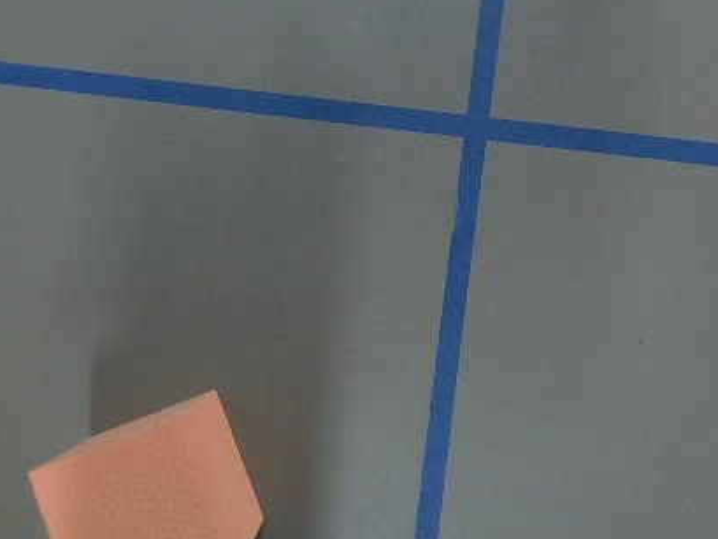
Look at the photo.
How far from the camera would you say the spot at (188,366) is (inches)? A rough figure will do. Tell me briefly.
Maybe 14 in.
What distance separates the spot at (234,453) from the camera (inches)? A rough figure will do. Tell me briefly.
The camera is 14 in from the spot at (234,453).
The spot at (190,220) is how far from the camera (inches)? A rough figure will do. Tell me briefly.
14 in, roughly.
